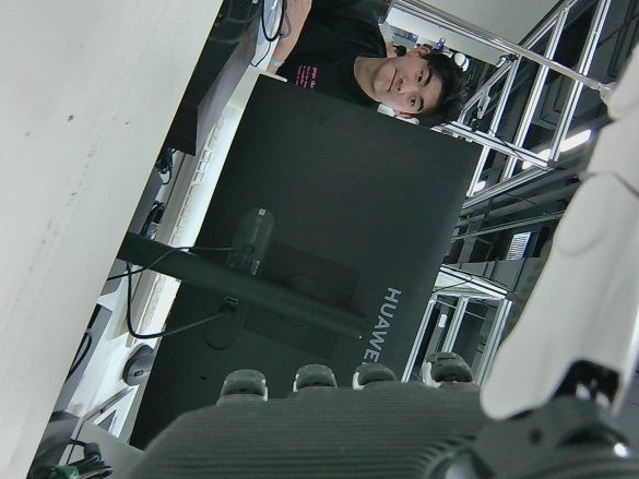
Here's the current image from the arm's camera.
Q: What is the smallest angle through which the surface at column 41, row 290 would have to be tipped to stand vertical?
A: About 90 deg
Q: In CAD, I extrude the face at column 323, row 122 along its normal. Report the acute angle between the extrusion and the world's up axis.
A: About 84 deg
